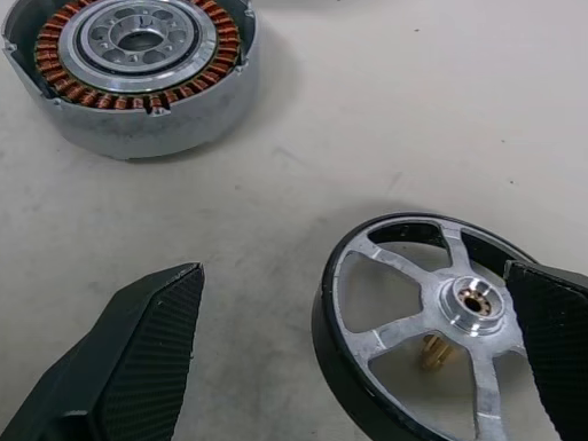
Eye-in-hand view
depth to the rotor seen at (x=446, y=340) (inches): 4.5
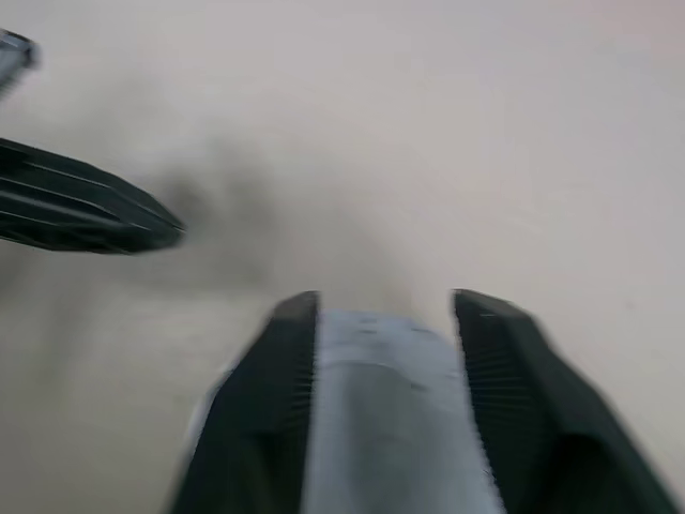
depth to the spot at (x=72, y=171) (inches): 6.0
